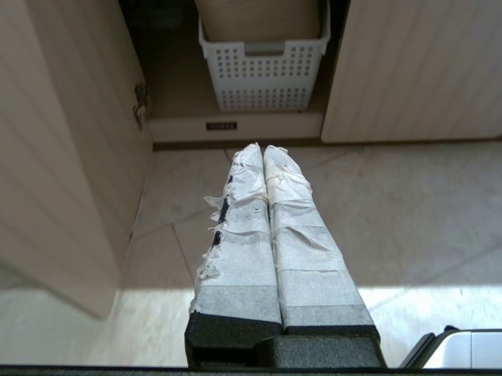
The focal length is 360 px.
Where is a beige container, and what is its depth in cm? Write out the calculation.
Position in the image: (257, 9)
Endpoints: (198, 9), (317, 9)
Span in pixels = 317 − 198 = 119 px
Actual span ≈ 23.6 cm
Distance = focal length × actual span / span in pixels = 360 × 23.6 / 119 = 71.4 cm
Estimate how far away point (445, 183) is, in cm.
80.6
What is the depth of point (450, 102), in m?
0.721
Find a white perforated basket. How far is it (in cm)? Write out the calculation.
Position in the image: (262, 72)
Endpoints: (210, 73), (325, 48)
Span in pixels = √((325 − 210)² + (73 − 48)²) = 118 px
Actual span ≈ 24.0 cm
Distance = focal length × actual span / span in pixels = 360 × 24.0 / 118 = 73.2 cm
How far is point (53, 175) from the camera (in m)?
0.479
